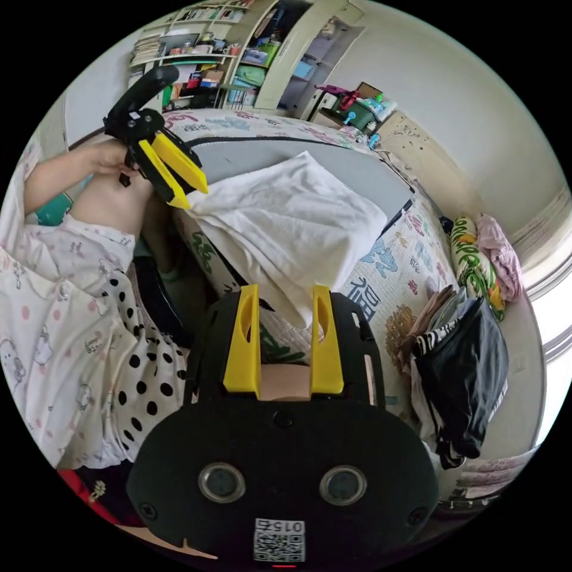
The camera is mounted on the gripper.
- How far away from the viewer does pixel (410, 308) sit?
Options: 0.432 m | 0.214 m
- 0.432 m
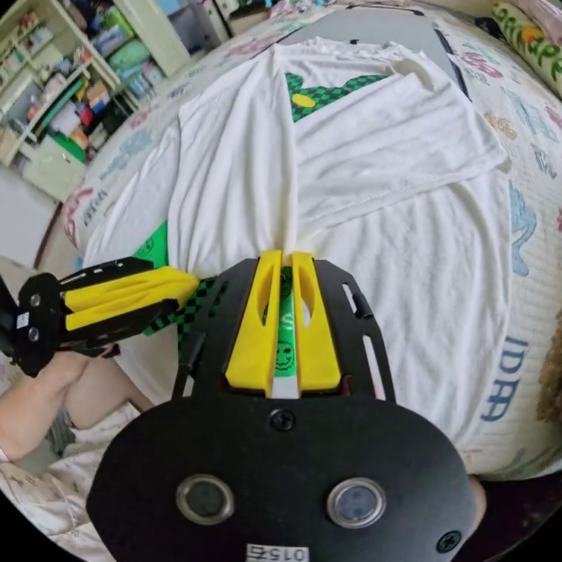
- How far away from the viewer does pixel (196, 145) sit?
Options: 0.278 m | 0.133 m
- 0.278 m
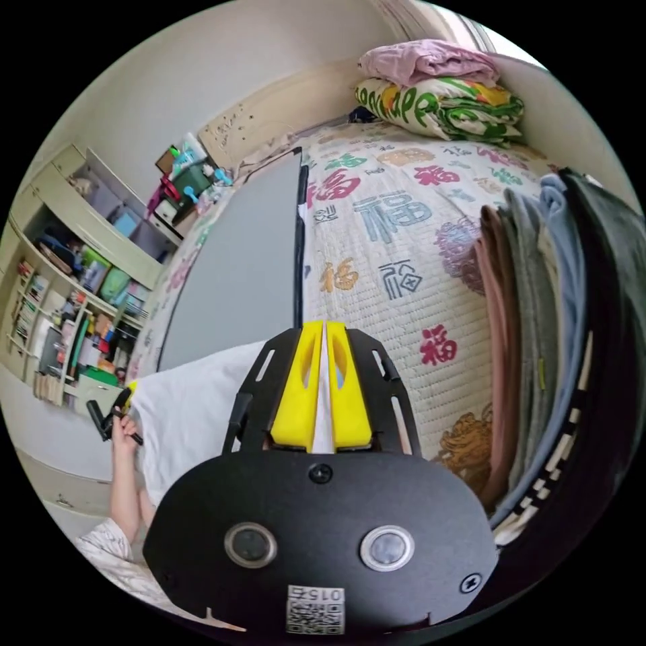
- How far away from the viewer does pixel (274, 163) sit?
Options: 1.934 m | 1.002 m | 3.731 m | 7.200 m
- 1.002 m
